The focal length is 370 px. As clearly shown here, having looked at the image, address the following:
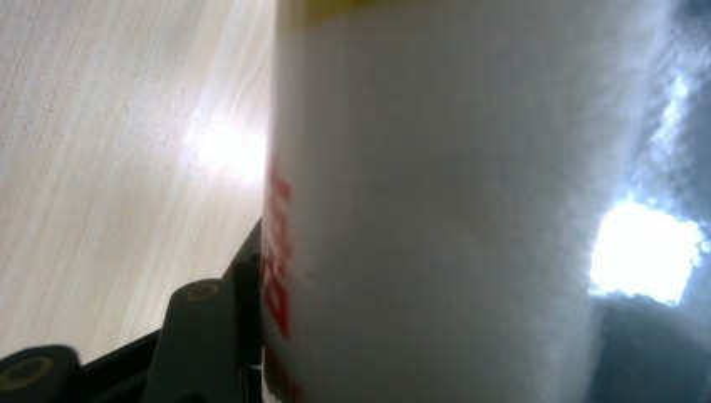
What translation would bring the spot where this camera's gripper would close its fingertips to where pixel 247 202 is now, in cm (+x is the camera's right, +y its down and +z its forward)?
(-12.2, -0.6, 27.3)

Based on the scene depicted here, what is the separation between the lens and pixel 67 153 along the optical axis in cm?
15.2

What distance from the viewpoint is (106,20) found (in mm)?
150

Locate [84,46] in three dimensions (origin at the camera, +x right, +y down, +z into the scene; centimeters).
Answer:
(-10.8, -6.2, 14.4)

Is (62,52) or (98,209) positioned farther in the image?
(98,209)

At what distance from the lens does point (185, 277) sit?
29.6 centimetres

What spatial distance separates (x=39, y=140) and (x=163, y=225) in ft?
0.364

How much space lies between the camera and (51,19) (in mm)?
129

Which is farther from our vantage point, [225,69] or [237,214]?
[237,214]

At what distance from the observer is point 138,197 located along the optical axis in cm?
20.6

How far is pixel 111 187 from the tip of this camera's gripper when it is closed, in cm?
15.0

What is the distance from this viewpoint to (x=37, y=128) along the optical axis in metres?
0.136

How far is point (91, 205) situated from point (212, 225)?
0.147 metres

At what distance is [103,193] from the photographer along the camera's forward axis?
7.05 inches

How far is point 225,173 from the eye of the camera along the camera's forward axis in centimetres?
31.1

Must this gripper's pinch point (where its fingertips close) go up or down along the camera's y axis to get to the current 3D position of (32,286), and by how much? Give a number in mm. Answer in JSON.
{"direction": "down", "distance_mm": 30}

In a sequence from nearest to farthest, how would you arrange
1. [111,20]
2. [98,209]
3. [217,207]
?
[111,20]
[98,209]
[217,207]

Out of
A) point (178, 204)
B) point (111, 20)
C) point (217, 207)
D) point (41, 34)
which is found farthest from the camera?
point (217, 207)

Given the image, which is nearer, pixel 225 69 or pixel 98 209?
pixel 98 209

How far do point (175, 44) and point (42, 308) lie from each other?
0.474 feet

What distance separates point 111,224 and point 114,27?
0.320 ft

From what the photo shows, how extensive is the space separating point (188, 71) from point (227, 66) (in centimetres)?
4.5

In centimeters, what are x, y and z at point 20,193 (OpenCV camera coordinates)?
(-12.7, -0.3, 13.8)

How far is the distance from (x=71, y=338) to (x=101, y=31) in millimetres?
153

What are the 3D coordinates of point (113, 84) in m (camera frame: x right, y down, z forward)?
(-0.110, -0.053, 0.164)

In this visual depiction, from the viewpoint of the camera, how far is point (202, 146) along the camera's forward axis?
0.259 metres
